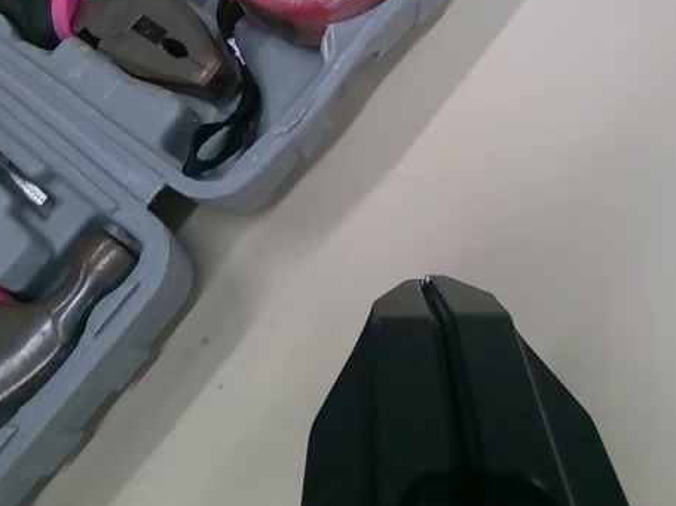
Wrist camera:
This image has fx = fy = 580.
> What's the depth of the hammer seen at column 23, row 330 in this frame?
(A) 3.7 in
(B) 2.3 in
(C) 1.4 in
(D) 5.9 in
(D)
> Please verify whether the lens is less than 2.4 in from pixel column 18, row 483.
(A) Yes
(B) No
(B)
> Estimate the distance between the camera and pixel column 318, row 135.
(A) 3.6 in
(B) 10.0 in
(C) 2.2 in
(D) 6.0 in
(D)
> Tell me the distance from the viewpoint to pixel column 491, row 30.
(A) 6.4 in
(B) 9.1 in
(A)
> Tell me the distance between the camera and pixel column 222, row 67.
(A) 1.6 in
(B) 3.1 in
(C) 6.3 in
(C)
> Please give distance of pixel column 222, row 67 from pixel column 318, row 135.
(A) 1.4 in
(B) 0.8 in
(A)
